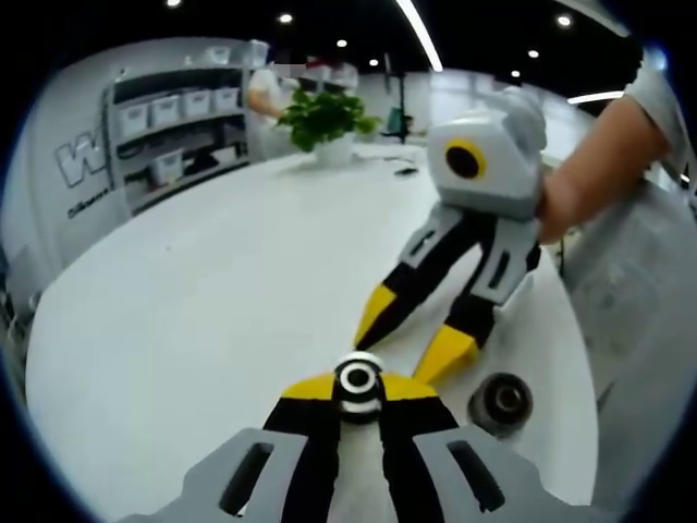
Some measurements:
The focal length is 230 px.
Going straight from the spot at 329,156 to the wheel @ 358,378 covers 78.2cm.
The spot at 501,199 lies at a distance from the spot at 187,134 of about 285.5cm.
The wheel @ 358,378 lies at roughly 12.1cm from the camera.
